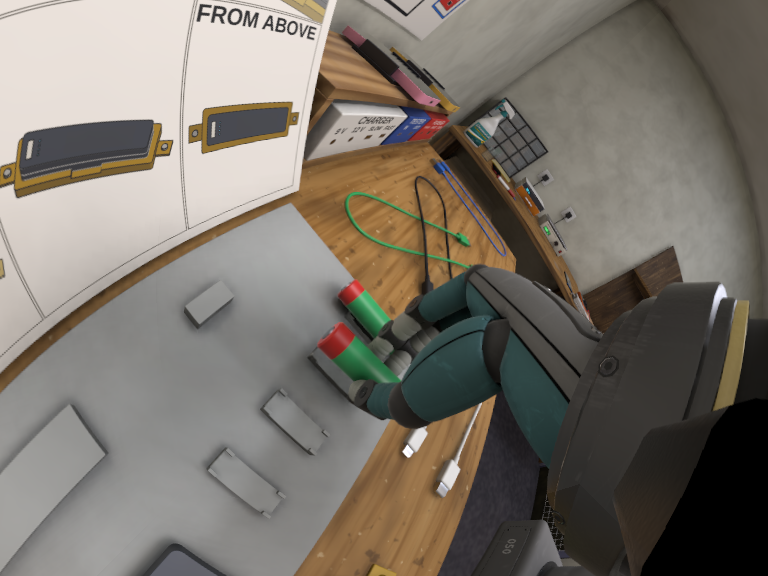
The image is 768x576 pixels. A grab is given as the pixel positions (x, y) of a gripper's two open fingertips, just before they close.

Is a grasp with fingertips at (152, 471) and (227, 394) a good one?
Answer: No

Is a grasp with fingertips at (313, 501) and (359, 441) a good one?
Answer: No

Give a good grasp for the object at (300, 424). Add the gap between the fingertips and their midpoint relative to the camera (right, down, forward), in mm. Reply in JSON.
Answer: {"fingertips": [[273, 449], [312, 399]], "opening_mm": 40, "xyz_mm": [-52, 77, 147]}

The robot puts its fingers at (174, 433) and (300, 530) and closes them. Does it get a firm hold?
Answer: Yes

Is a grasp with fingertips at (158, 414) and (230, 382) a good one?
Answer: No

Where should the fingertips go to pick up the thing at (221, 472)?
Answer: [[222, 509], [266, 456]]

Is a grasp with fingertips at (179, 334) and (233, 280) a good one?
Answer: Yes

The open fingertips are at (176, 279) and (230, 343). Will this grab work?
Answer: Yes

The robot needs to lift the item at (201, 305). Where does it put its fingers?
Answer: [[189, 282], [228, 331]]

